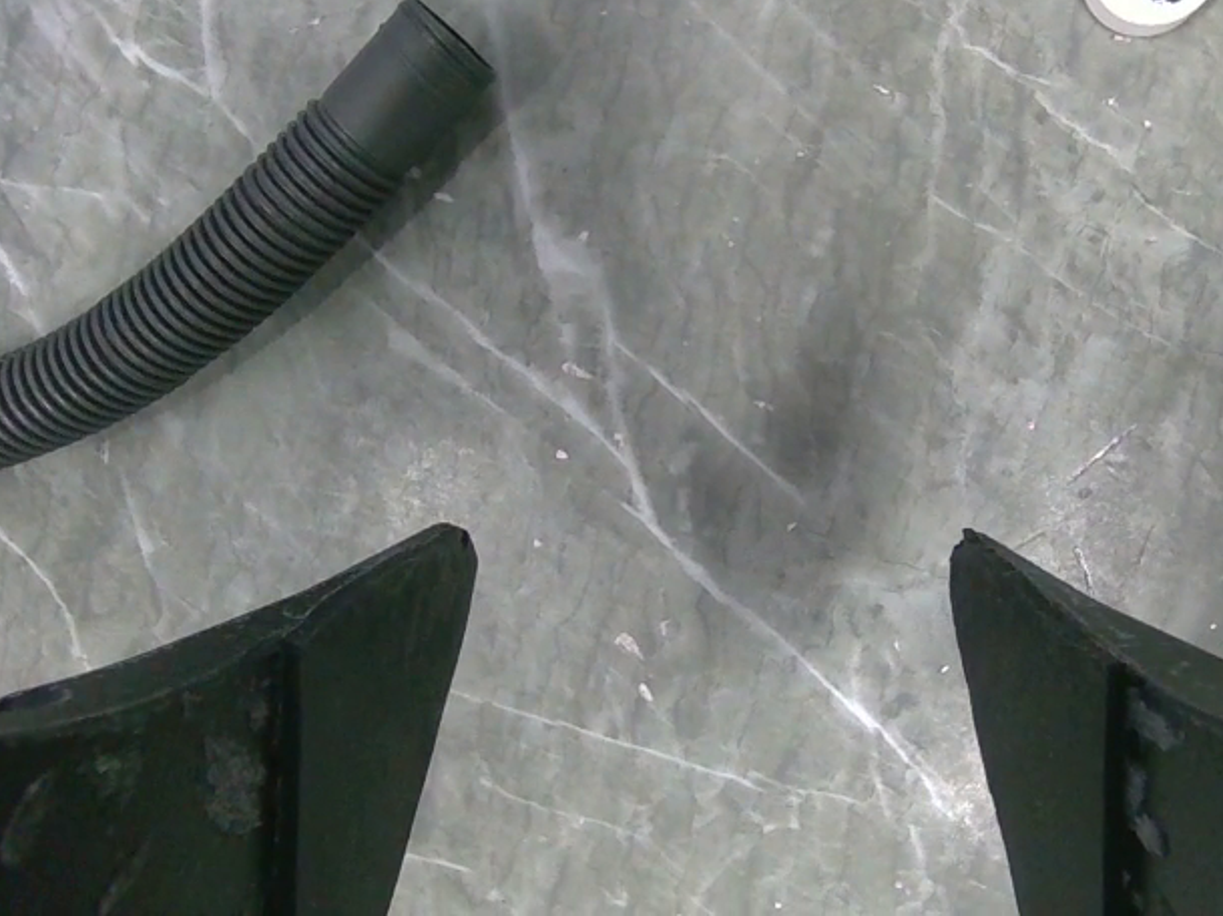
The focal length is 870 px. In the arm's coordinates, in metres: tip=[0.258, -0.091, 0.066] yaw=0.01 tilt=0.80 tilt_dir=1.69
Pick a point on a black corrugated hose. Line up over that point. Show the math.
Black corrugated hose: at (21, 404)
Spot straight below the gripper: (745, 490)
Gap right in the image ≈ -0.166 m
Gap up in the image ≈ 0.018 m
Image right, in the arm's axes = (cos(yaw), sin(yaw)) = (cos(0.01), sin(0.01)) = (1.000, 0.010)
Image up, in the arm's axes = (-sin(yaw), cos(yaw)) = (-0.010, 1.000)
Move = gap right * image right + gap up * image up = -0.166 * (1.000, 0.010) + 0.018 * (-0.010, 1.000) = (-0.166, 0.016) m
Goal = tip + move = (0.258, -0.091) + (-0.166, 0.016) = (0.092, -0.075) m
Distance to move = sqrt((-0.166)^2 + 0.016^2) = 0.167 m
Lined up already (within 0.02 m)? 0.167 >= 0.02, so no
